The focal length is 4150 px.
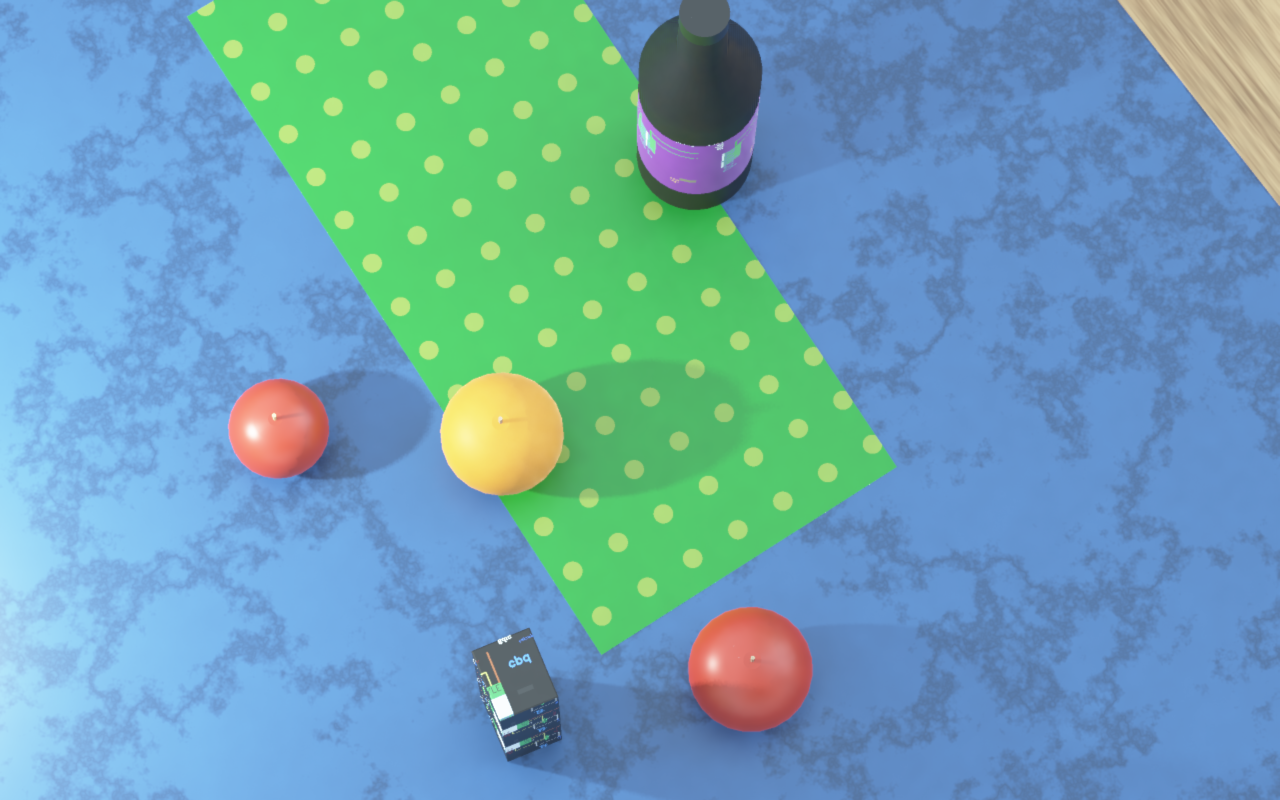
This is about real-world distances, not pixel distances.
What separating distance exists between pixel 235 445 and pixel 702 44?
42.6 centimetres

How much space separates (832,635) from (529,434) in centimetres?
23.6

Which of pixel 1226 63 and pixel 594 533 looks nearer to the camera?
pixel 594 533

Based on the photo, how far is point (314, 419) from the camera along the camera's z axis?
262.9 cm

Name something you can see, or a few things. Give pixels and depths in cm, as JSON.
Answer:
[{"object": "bottle", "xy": [697, 106], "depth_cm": 251.2}]

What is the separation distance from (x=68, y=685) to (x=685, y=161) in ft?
1.69

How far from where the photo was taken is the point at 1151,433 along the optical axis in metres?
2.68

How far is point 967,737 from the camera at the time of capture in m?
2.64

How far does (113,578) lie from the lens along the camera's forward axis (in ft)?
8.71

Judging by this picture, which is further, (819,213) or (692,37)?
(819,213)

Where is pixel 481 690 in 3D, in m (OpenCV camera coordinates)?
(-0.098, 0.180, 2.573)

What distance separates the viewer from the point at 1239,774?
263.4cm

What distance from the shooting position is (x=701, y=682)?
2588 mm

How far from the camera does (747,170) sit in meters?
2.70

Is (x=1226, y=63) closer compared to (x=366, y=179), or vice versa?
(x=366, y=179)

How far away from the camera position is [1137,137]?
2725mm

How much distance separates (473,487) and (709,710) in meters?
0.21

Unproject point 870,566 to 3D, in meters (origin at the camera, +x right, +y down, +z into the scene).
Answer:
(0.148, 0.107, 2.662)
